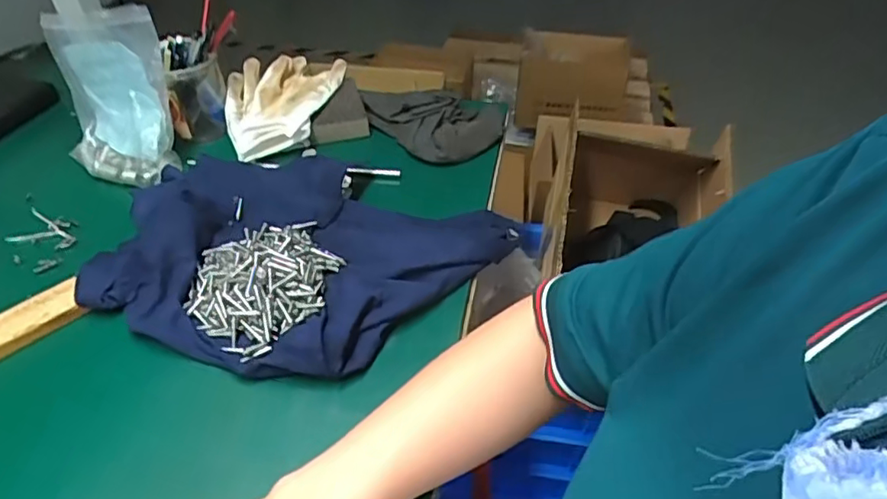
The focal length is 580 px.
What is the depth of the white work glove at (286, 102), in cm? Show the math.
Edges: (227, 80), (343, 80)
Physical span: about 13.8 cm
Span in the image = 343 - 227 = 116 px
Depth = focal length * physical span / span in the image = 580 * 13.8 / 116 = 69.0 cm
